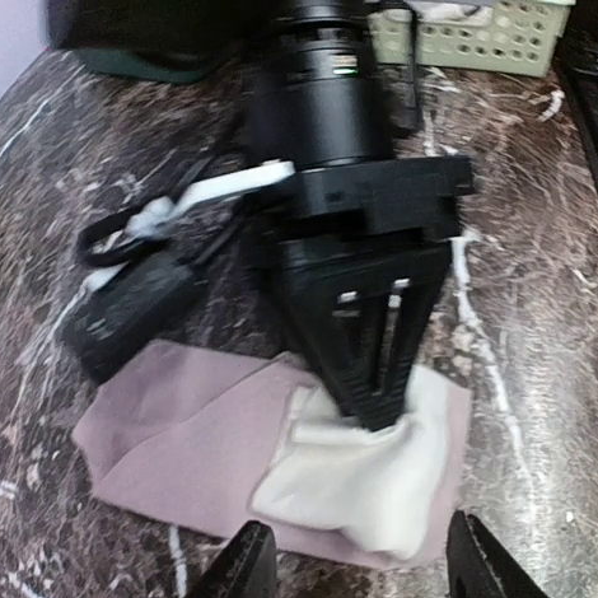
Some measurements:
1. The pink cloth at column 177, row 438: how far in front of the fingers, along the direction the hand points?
approx. 9.5 cm
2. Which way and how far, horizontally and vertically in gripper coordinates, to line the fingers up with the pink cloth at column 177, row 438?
left: 9.1 cm / down: 5.5 cm
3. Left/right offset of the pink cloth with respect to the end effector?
left: 9.1 cm
